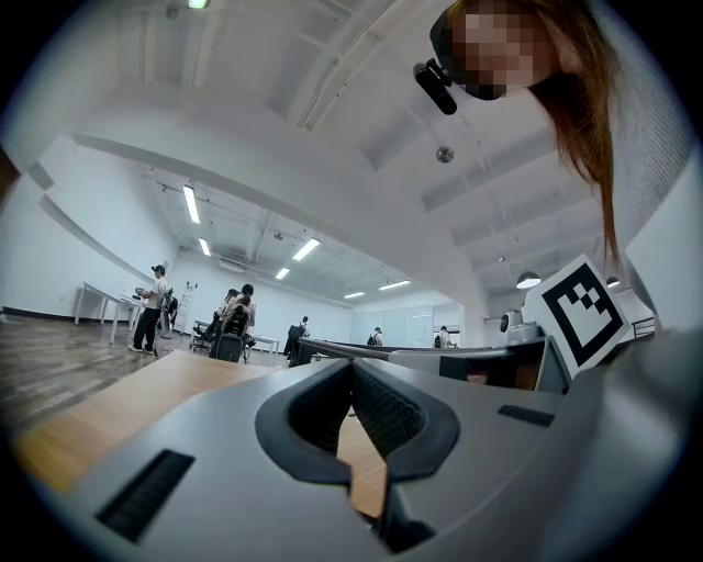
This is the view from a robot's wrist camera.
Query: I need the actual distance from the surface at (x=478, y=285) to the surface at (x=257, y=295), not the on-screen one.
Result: Approx. 7.9 meters
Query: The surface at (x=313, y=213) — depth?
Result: Approx. 1.7 meters
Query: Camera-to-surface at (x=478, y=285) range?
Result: Approx. 5.2 meters
